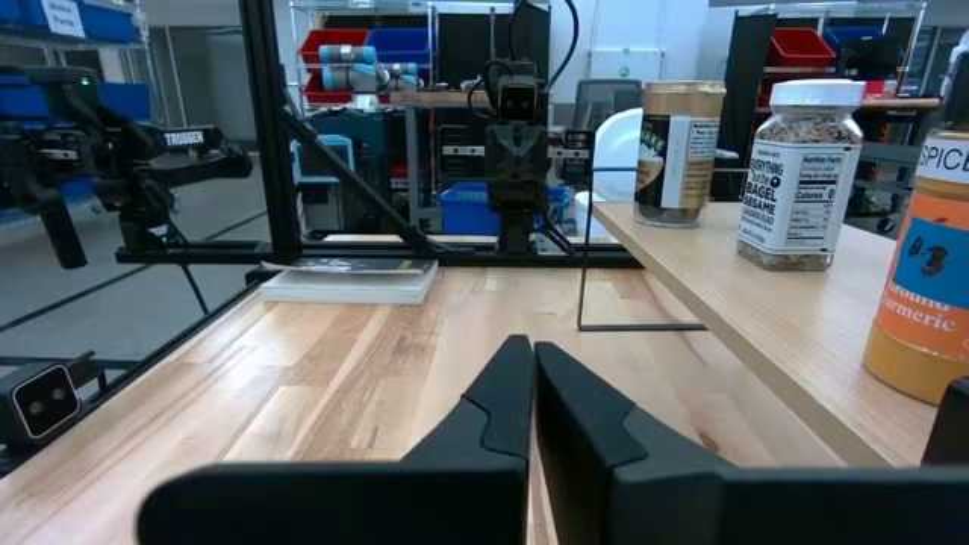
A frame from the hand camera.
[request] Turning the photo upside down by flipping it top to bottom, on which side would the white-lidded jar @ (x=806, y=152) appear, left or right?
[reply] right
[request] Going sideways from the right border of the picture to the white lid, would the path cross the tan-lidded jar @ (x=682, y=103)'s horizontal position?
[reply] no
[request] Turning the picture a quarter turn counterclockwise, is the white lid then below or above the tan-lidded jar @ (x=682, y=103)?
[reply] above
